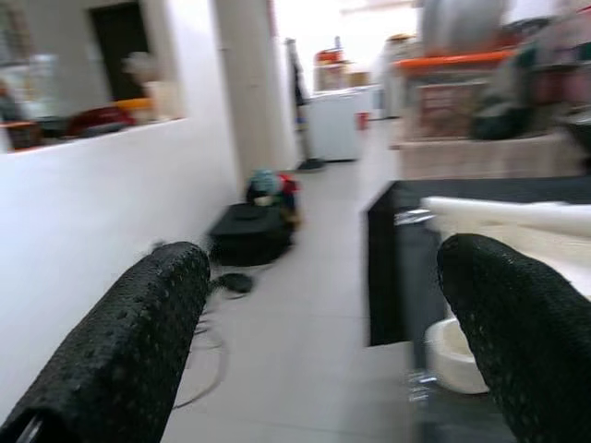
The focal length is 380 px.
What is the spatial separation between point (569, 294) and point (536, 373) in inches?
0.59

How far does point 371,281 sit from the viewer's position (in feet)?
2.934

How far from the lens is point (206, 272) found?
0.328 ft

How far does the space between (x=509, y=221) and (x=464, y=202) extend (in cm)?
6.5

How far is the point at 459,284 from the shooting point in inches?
3.49

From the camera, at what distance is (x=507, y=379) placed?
72mm

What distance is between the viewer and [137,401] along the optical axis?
0.063 metres

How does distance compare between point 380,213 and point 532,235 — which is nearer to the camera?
point 532,235

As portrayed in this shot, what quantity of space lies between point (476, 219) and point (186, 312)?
53.8 cm

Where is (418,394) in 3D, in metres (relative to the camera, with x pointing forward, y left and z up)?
(0.331, -0.107, -0.154)

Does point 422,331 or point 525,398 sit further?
point 422,331

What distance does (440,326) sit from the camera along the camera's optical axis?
310mm

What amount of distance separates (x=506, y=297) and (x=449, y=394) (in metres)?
0.285

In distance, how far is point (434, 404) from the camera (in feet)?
1.023

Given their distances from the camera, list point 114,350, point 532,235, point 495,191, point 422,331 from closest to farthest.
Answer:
point 114,350 < point 422,331 < point 532,235 < point 495,191

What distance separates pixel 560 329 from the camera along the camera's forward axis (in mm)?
62

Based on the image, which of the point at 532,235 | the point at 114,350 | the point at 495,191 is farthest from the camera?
the point at 495,191

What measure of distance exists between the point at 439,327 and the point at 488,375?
25.2cm

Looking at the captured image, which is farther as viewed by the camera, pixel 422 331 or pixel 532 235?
pixel 532 235

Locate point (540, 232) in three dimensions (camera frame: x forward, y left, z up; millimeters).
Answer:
(507, -329, -15)

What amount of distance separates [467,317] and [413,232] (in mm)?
515

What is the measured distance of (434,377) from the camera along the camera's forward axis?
0.313 m

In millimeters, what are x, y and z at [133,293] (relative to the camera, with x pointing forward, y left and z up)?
(71, 31, -14)
